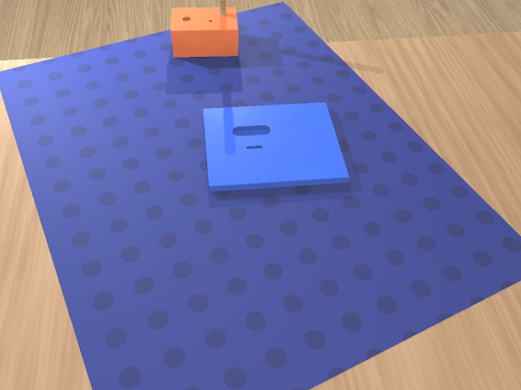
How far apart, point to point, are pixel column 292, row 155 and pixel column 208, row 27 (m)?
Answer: roughly 0.212 m
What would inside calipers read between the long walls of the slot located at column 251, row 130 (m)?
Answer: roughly 0.015 m
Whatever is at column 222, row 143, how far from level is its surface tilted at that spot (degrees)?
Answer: roughly 0°
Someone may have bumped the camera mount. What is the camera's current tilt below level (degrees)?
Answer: roughly 50°
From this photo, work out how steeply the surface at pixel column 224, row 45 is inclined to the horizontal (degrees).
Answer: roughly 90°
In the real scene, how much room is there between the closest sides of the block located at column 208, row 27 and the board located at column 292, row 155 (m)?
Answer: roughly 0.109 m
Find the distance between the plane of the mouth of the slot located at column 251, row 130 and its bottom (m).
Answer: roughly 0.007 m
